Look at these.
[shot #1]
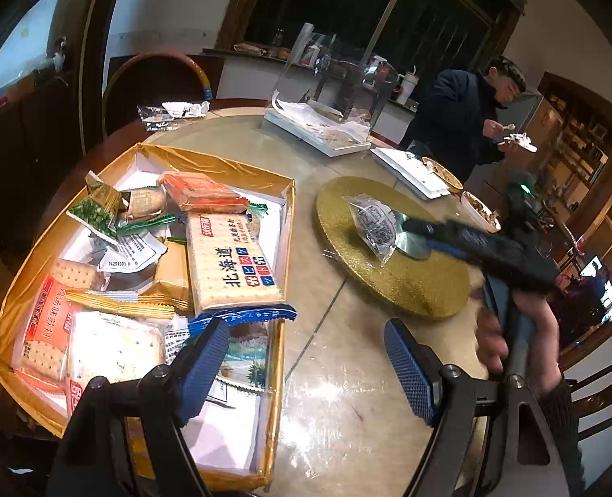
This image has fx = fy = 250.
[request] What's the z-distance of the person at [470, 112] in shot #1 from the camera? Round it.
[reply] 70 cm
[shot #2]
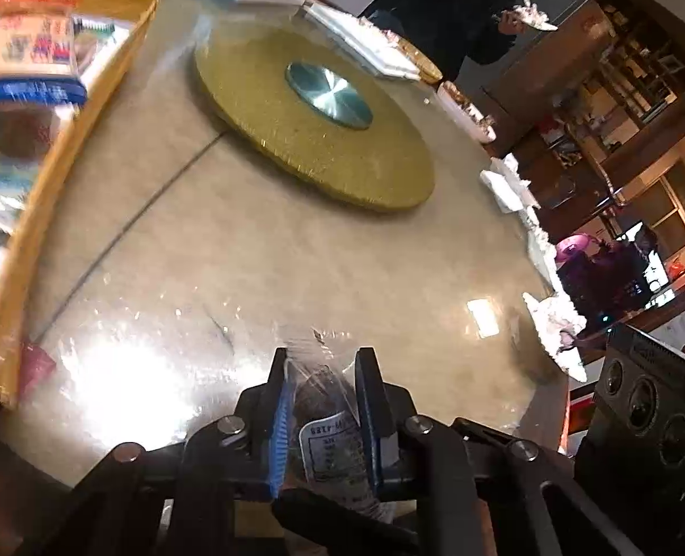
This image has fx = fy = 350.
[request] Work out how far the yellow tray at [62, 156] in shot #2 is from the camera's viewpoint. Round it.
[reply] 10 cm
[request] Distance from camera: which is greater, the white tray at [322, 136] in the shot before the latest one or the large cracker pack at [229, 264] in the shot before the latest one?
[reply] the white tray
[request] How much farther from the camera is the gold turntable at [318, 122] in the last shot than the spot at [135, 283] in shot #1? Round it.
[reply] 16 cm
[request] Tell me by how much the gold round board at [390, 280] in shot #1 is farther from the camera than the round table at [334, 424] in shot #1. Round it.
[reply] 13 cm
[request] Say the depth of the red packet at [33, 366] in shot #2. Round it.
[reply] 12 cm
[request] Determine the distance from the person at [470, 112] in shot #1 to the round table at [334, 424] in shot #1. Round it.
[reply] 107 cm
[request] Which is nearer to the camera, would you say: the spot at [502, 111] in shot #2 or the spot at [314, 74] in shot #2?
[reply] the spot at [314, 74] in shot #2
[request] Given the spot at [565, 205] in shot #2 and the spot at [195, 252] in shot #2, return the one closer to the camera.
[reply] the spot at [195, 252] in shot #2
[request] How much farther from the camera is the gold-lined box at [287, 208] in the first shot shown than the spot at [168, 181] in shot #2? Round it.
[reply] 7 cm
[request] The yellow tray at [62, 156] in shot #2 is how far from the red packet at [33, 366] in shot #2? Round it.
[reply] 10 cm
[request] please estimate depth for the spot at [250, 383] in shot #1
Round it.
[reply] 15 cm
